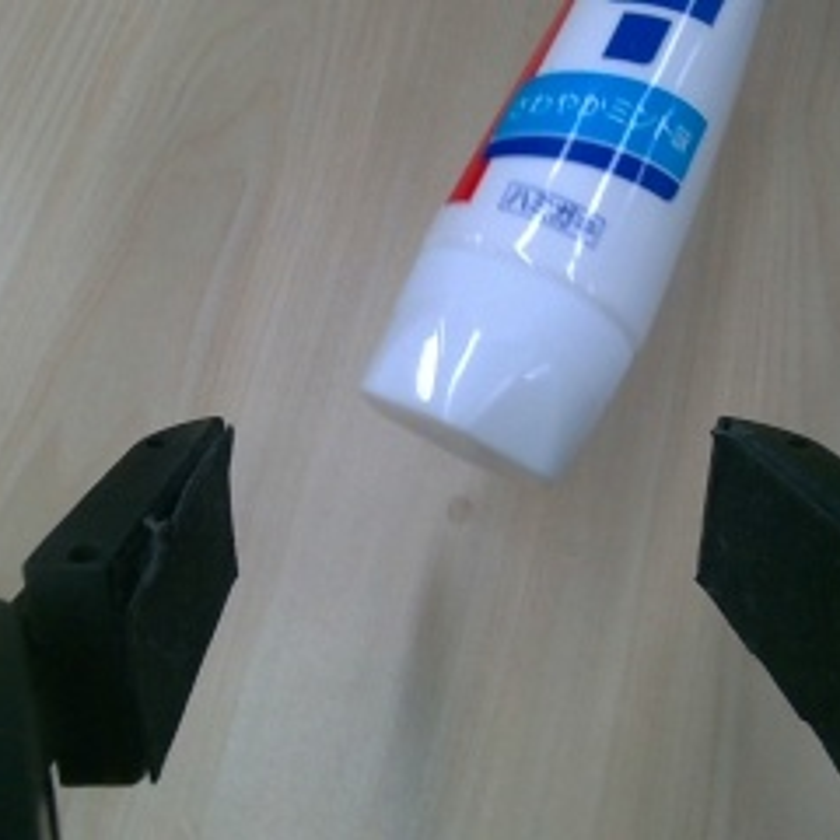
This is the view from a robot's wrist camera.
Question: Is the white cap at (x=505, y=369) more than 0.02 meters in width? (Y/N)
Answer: Y

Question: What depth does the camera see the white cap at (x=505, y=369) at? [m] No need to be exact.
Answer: 0.11

